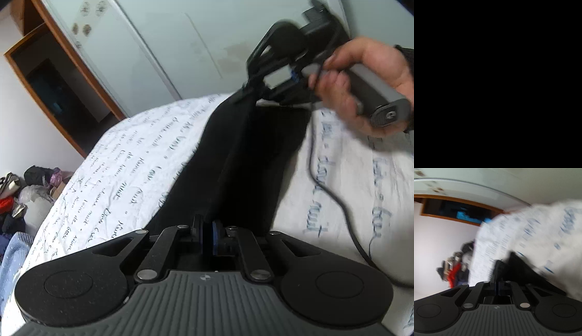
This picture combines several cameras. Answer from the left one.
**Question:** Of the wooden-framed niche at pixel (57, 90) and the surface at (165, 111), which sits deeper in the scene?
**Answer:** the wooden-framed niche at pixel (57, 90)

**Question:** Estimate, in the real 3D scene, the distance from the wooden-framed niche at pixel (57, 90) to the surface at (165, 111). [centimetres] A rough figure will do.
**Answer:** about 344 cm

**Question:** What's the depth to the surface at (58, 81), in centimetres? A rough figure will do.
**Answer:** about 240 cm

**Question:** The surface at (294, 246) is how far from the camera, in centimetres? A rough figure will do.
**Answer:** about 8 cm

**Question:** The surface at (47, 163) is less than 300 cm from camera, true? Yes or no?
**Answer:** yes

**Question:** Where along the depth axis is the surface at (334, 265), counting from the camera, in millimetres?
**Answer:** about 60 mm

